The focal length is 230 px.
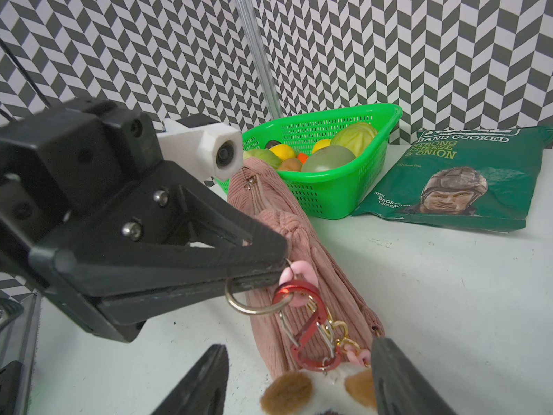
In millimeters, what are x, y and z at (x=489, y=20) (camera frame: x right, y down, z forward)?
(303, -250, 333)

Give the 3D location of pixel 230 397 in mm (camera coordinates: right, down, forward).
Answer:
(-42, 163, 207)

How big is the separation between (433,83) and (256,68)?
48.6 cm

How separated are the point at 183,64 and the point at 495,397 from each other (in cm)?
74.8

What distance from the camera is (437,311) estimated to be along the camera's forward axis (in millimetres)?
208

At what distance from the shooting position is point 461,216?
0.839ft

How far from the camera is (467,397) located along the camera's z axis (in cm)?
15.8

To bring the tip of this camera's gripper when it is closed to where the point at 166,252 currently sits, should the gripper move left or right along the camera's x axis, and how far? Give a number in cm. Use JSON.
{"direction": "left", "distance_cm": 5.3}

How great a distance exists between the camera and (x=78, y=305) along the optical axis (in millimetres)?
102

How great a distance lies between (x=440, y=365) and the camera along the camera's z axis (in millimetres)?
176

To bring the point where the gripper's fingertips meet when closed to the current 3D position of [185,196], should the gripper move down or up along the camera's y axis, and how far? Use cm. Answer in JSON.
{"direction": "up", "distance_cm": 5.9}

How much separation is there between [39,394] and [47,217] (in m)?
0.350

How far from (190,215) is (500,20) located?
1.574 ft

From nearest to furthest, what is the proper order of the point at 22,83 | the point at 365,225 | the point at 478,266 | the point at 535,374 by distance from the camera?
the point at 535,374, the point at 478,266, the point at 365,225, the point at 22,83

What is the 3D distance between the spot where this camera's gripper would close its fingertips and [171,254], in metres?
0.062

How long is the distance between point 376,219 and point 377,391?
0.908 feet

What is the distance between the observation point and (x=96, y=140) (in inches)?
3.98

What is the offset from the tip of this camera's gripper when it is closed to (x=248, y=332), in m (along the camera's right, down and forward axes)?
(-0.037, 0.075, 0.160)

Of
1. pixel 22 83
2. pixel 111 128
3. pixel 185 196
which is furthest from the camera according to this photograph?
pixel 22 83

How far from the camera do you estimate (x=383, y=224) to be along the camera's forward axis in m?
0.314

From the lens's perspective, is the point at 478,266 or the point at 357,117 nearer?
the point at 478,266

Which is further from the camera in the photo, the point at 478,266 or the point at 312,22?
the point at 312,22

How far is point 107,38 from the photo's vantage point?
1.632 ft

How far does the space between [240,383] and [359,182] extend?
0.263m

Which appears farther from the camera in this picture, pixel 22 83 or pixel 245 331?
pixel 22 83

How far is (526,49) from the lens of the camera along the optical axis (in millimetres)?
321

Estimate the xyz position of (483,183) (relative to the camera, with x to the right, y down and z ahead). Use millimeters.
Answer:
(248, -27, 275)
